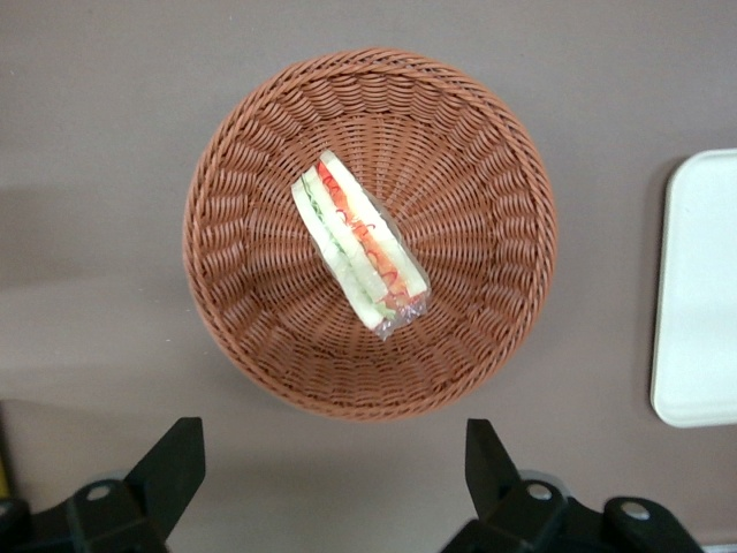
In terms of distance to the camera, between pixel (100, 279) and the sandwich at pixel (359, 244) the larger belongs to pixel (100, 279).
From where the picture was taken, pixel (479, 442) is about 13 cm away.
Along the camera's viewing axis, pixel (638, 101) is 39 cm out.
